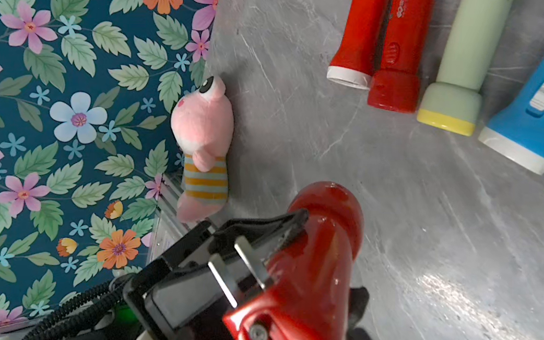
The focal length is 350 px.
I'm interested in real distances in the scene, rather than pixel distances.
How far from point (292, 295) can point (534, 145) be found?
22.1 centimetres

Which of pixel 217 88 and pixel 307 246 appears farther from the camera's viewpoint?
pixel 217 88

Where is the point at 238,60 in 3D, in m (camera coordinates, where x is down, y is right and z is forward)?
(-0.162, -0.053, 0.546)

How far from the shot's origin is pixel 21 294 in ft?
2.087

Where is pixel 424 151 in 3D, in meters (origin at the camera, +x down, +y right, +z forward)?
(-0.017, 0.145, 0.341)

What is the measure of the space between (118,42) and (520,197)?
0.584 m

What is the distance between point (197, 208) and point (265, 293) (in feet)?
1.393

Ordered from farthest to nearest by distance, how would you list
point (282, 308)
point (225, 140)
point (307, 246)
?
point (225, 140)
point (307, 246)
point (282, 308)

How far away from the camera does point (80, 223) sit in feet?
2.159

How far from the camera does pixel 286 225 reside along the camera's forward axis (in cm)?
17.0

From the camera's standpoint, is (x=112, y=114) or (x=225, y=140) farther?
(x=112, y=114)

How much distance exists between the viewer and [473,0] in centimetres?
27.3

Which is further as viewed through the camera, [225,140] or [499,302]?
[225,140]

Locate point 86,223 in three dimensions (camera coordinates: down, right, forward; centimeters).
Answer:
(9.4, -35.4, 66.6)

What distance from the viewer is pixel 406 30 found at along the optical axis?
0.311 m

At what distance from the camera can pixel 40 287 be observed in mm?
655

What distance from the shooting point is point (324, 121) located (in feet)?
1.399

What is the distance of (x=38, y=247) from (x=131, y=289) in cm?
55.7

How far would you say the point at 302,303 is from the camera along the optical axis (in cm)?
11.8

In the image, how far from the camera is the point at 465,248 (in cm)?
31.7

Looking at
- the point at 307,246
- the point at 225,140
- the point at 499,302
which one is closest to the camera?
the point at 307,246

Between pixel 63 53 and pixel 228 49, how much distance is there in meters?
0.259

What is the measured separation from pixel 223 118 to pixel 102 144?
0.847 feet
